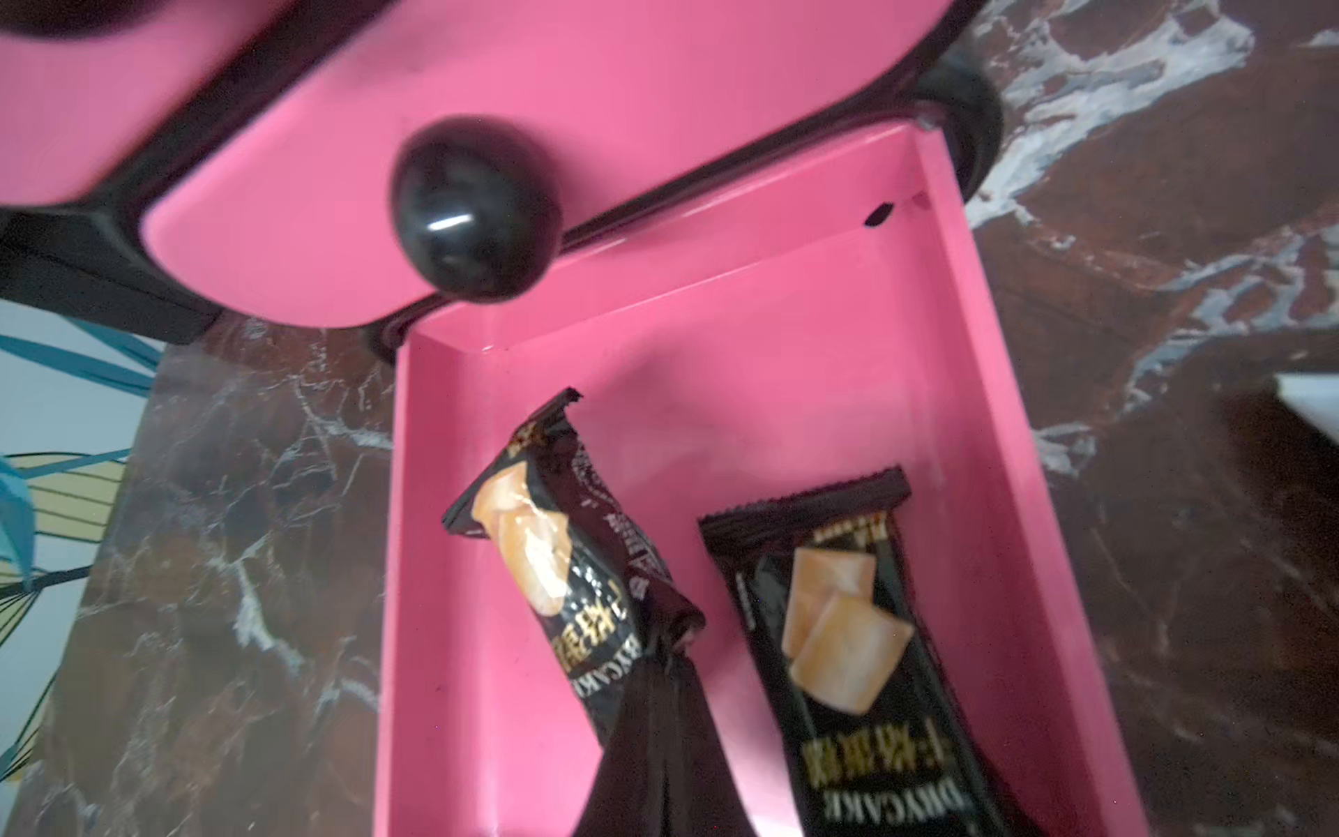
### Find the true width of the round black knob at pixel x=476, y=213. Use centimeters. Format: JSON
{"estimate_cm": 2.8}

